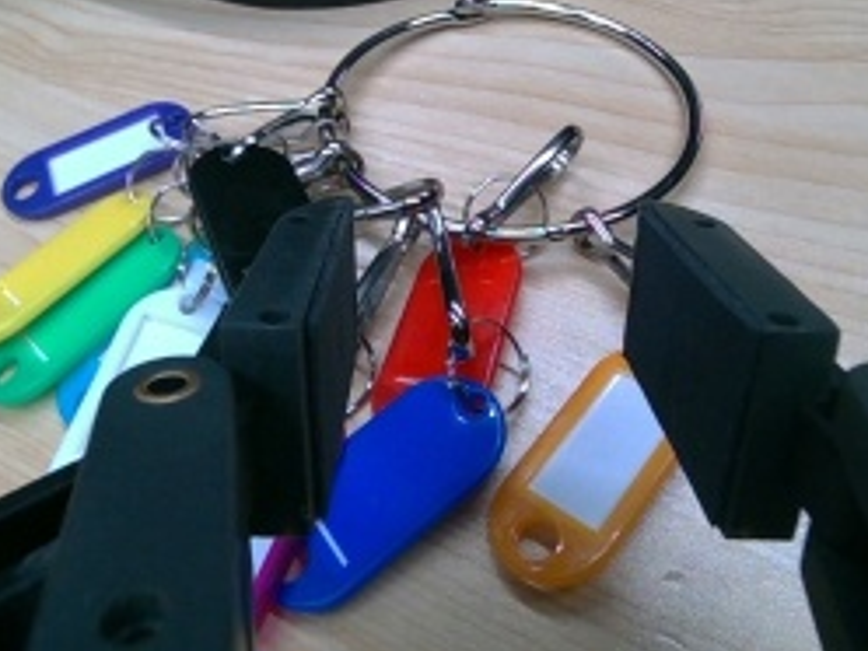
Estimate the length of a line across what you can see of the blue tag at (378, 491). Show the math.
Actual span ~ 3.8 cm
Edge pixels: (310, 550), (491, 396)
Span in pixels = sqrt((491 - 310)**2 + (550 - 396)**2) = 238 px
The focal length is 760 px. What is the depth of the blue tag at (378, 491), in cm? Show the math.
Distance = focal length * actual span / span in pixels = 760 * 3.8 / 238 = 12.1 cm
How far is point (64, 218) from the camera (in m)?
0.17
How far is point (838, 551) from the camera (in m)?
0.07
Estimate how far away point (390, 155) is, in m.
0.18
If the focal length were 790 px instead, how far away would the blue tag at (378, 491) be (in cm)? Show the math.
Distance = focal length * actual span / span in pixels = 790 * 3.8 / 238 = 12.6 cm
